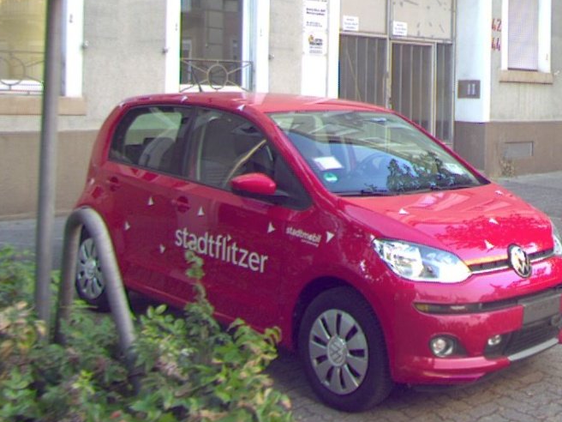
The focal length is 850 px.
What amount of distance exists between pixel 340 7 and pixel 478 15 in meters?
3.12

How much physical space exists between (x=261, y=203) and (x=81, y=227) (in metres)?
2.03

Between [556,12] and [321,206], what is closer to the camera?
[321,206]

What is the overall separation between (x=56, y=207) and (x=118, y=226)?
2224 mm

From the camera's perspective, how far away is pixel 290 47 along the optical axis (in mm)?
10929

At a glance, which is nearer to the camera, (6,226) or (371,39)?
(6,226)

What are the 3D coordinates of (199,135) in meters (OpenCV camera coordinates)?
(-0.49, -0.45, 5.34)

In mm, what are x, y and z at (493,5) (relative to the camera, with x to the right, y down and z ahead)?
(3428, -3178, 13247)

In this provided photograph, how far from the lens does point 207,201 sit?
199 inches

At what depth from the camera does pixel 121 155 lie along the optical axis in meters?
5.92

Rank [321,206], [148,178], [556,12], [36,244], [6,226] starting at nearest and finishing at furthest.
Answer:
1. [321,206]
2. [148,178]
3. [36,244]
4. [6,226]
5. [556,12]

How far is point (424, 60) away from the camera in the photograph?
568 inches

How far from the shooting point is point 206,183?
511 cm

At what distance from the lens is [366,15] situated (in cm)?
1246

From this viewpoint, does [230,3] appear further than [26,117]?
Yes

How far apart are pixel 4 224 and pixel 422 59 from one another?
23.2ft

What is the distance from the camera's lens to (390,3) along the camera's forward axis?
499 inches

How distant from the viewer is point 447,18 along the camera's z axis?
1354 centimetres

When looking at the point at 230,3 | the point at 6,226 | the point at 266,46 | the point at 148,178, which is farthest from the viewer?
the point at 230,3

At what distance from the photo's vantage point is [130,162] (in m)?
5.78

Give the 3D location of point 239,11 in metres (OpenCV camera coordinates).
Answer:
(-0.52, -2.44, 10.82)

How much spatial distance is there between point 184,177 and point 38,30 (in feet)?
15.3

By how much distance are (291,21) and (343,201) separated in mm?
6946
